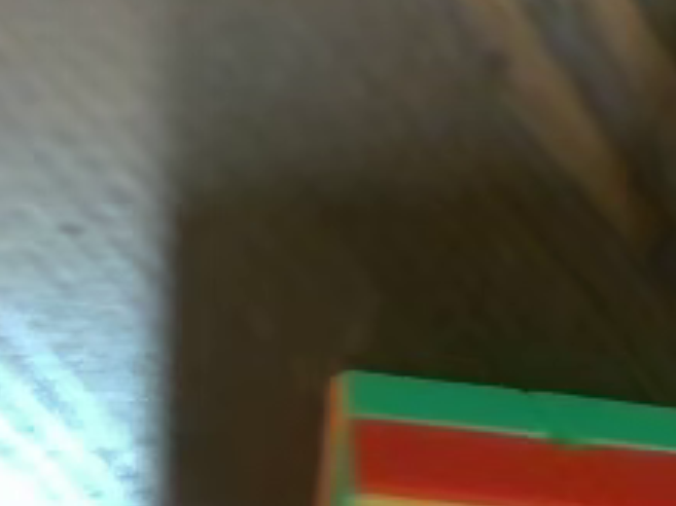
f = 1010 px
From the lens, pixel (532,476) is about 0.092 meters away.
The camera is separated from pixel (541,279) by 0.132 meters.
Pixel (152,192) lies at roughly 0.132 meters from the camera.
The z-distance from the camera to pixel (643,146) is 0.130 meters.
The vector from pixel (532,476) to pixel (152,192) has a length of 0.064 meters.
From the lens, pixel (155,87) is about 0.131 meters away.
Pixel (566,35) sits 0.129 meters from the camera.
